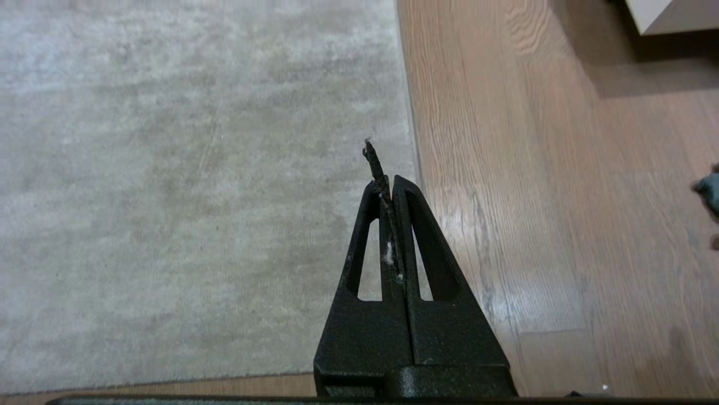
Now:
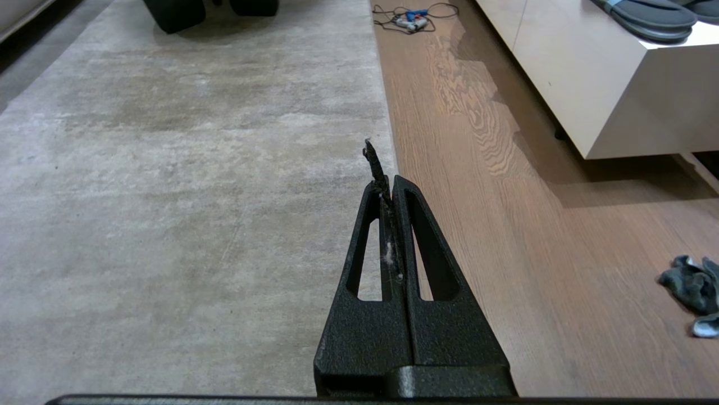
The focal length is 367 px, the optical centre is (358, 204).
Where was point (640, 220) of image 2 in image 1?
[688, 113]
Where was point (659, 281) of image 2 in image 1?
[695, 188]
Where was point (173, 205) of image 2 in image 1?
[133, 101]
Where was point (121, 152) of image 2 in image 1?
[56, 29]
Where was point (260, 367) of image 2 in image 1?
[254, 286]
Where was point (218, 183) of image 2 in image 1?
[184, 70]
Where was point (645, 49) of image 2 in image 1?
out of view
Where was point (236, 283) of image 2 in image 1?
[219, 196]
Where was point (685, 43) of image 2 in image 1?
out of view
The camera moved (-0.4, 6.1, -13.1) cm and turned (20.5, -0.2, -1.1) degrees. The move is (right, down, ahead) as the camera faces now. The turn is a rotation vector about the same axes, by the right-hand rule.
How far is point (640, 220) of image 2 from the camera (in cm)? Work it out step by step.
Same point in image 1: (688, 113)
Lens distortion: small
Without the rotation = (688, 113) rotated by (-20.5, 0.2, 1.1) degrees = (684, 252)
Shift in x = 684 - 640 = 44 px
Pixels from centre = 684 - 358 = 326 px
Depth = (focal length × move right - pixels from centre × move ahead) / shift = (367 × (-0.4) - 326 × (-13.1)) / 44 = (-146.8 - (-4270.6)) / 44 = 4123.8 / 44 = 93.7 cm
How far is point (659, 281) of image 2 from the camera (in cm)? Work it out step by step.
Same point in image 1: (695, 188)
Lens distortion: small
Without the rotation = (695, 188) rotated by (-20.5, 0.2, 1.1) degrees = (715, 331)
Shift in x = 715 - 659 = 56 px
Pixels from centre = 715 - 358 = 357 px
Depth = (focal length × move right - pixels from centre × move ahead) / shift = (367 × (-0.4) - 357 × (-13.1)) / 56 = (-146.8 - (-4676.7)) / 56 = 4529.9 / 56 = 80.9 cm
